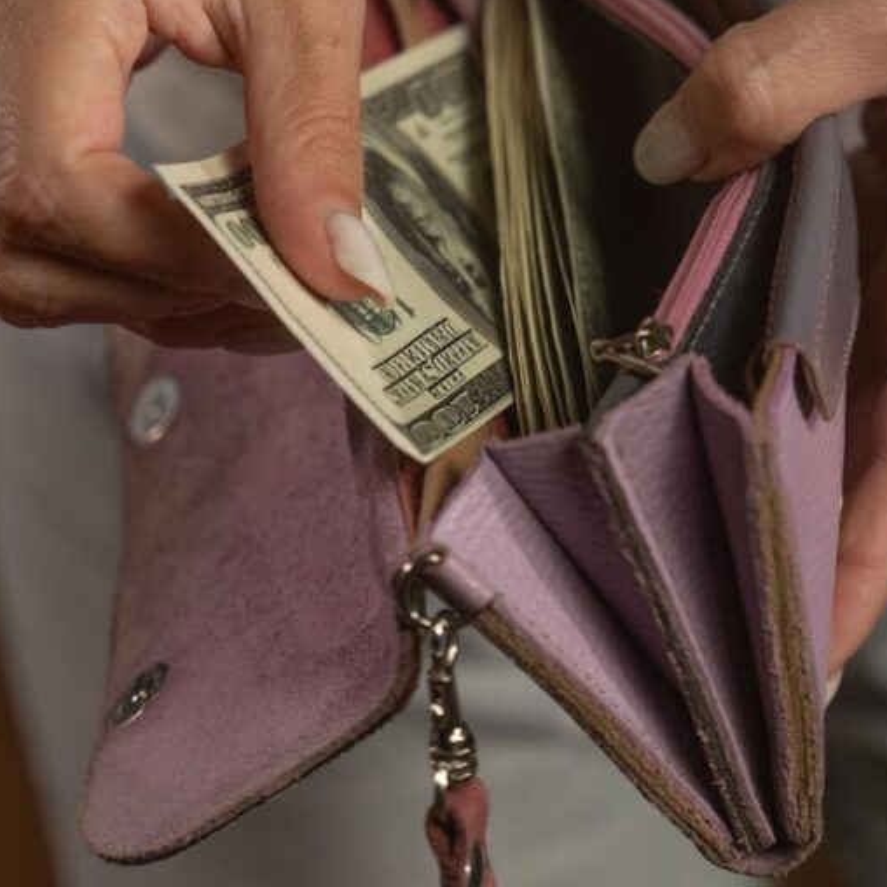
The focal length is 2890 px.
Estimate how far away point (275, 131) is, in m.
0.510
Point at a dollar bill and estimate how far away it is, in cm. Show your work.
Position in the image: (416, 240)
Opposite edges: (372, 68), (425, 463)
Span in the image = sqrt((425 - 372)**2 + (463 - 68)**2) = 399 px
Actual span ~ 7.5 cm
Distance = focal length * actual span / span in the image = 2890 * 7.5 / 399 = 54.3 cm
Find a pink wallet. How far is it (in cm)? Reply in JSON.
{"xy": [547, 519], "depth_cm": 50.4}
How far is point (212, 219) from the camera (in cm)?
49.5
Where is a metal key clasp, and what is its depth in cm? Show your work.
Position in the image: (440, 674)
Opposite edges: (419, 554), (444, 800)
Span in the image = sqrt((444 - 419)**2 + (800 - 554)**2) = 247 px
Actual span ~ 4.4 cm
Distance = focal length * actual span / span in the image = 2890 * 4.4 / 247 = 51.5 cm
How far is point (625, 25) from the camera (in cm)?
58.1
